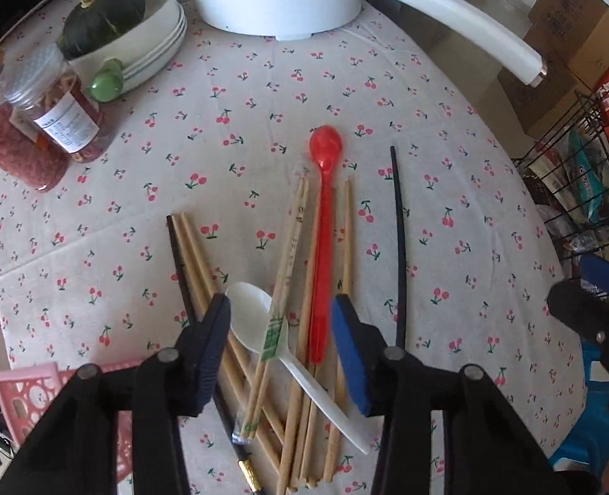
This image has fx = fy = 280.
**Question:** Find the real distance, not the image one, between the spot at pixel [324, 241] and the spot at pixel [71, 219]. Tell me briefly.
**Answer:** ~22.9 cm

**Question:** Can you tell me whether the spot at pixel [154, 390] or the white spoon at pixel [253, 310] is closer to the camera? Answer in a sentence.
**Answer:** The spot at pixel [154, 390] is nearer.

**Question:** Say the depth of the spot at pixel [187, 107]. Tell me briefly.
**Answer:** Somewhere near 22.2 cm.

**Question:** How far off is the red spoon at pixel [323, 219] from whoever took this picture? Answer in a sentence.
**Answer:** It's roughly 20.5 cm from the lens.

